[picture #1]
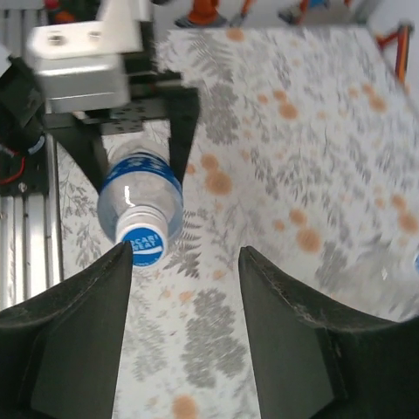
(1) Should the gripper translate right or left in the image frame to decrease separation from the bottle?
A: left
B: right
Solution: A
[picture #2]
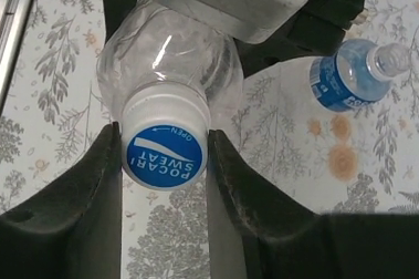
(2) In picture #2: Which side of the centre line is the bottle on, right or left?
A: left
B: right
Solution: B
